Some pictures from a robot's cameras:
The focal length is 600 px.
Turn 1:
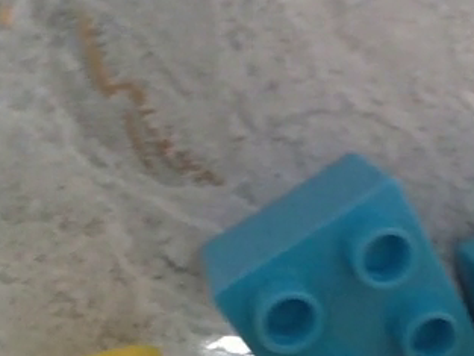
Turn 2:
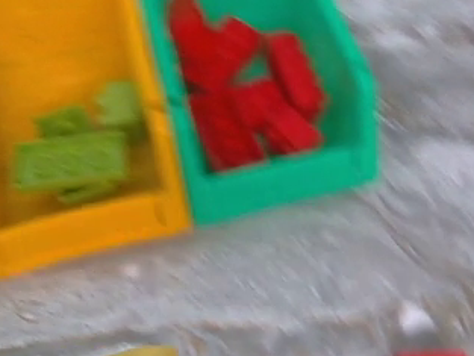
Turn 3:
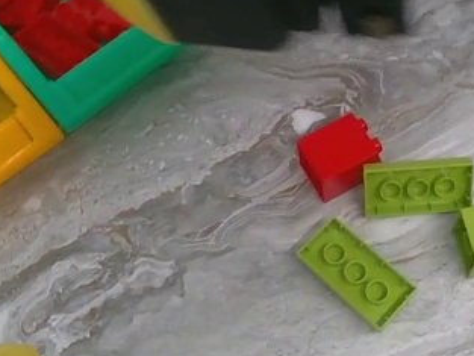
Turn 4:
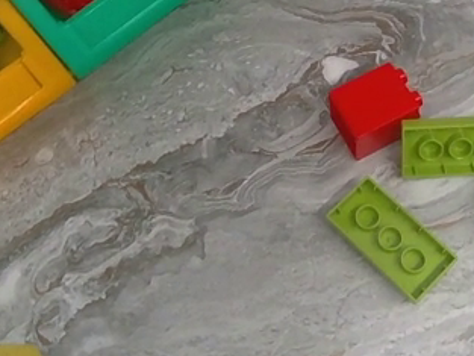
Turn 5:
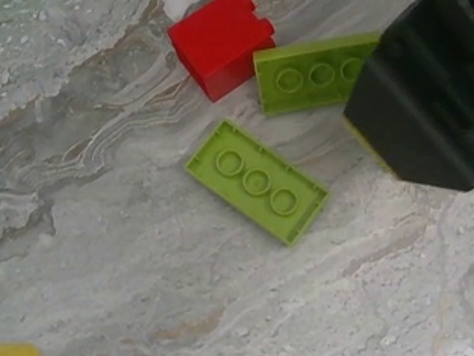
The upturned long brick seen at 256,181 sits 28.8 cm from the camera.
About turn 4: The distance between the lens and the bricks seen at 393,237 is 30.2 cm.
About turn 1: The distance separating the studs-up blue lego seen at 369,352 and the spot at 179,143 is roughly 4.5 cm.
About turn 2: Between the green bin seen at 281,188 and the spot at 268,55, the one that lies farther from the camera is the spot at 268,55.
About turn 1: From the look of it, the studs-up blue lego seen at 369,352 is 9.1 cm from the camera.
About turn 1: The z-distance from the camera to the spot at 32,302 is 10.2 cm.
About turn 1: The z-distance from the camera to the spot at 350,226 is 8.6 cm.
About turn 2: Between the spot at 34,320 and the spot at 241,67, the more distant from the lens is the spot at 241,67.
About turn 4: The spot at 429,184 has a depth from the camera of 31.5 cm.
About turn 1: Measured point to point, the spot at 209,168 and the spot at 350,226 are 2.7 cm apart.
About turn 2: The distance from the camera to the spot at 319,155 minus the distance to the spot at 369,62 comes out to -8.6 cm.
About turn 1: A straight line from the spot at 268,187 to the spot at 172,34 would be 3.0 cm long.
